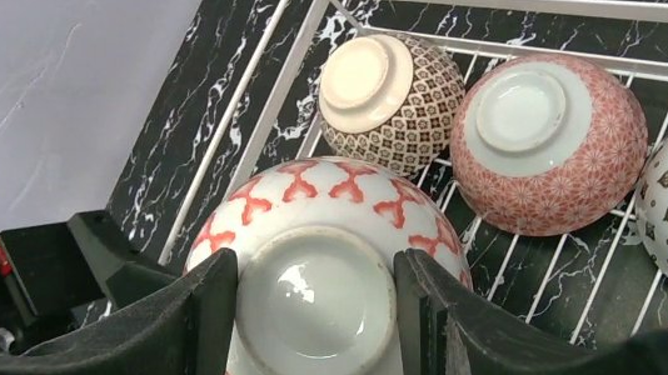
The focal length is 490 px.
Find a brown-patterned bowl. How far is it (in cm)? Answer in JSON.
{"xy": [392, 90], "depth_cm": 32.2}
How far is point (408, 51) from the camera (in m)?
0.330
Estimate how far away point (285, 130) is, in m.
0.503
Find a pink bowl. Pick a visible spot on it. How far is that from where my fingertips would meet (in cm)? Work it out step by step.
Where the fingertips would meet: at (320, 257), depth ≈ 14.9 cm
Pink bowl: at (548, 146), depth ≈ 25.8 cm
Forward = object depth − fingertip depth = 25.8 − 14.9 = 10.9 cm
Right of the fingertips ≈ 11.4 cm
Down from the fingertips ≈ -4.6 cm
Distance = √(forward² + right² + down²) = √(10.9² + 11.4² + (-4.6)²) = 16.4 cm
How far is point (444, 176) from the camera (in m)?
0.395
